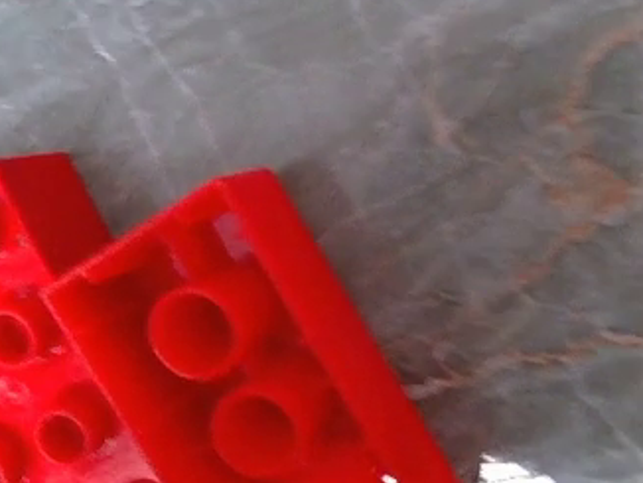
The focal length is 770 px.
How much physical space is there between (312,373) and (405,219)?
27 millimetres

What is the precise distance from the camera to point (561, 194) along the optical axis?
0.111 metres

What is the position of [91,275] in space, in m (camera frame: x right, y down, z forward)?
(-0.031, 0.005, 0.108)

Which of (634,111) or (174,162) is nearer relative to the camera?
(634,111)

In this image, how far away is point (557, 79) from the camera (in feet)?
0.356

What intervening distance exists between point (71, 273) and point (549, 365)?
0.070 m

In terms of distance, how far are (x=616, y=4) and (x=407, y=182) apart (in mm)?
39

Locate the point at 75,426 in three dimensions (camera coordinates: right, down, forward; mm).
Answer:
(-37, 28, 119)

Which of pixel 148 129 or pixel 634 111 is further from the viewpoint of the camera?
pixel 148 129

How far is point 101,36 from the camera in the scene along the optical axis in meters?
0.126

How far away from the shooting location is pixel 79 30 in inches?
4.99

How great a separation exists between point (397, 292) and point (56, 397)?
0.053 metres

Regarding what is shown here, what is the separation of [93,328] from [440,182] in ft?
0.177

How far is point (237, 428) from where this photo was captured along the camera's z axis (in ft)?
0.355

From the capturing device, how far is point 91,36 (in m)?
0.126

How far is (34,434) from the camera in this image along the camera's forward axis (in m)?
0.115

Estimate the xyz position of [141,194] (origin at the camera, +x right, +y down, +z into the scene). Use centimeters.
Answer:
(-2.9, -0.8, 12.9)

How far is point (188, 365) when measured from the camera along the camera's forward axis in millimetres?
108

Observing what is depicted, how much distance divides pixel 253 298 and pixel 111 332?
22mm

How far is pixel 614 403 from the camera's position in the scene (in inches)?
4.47
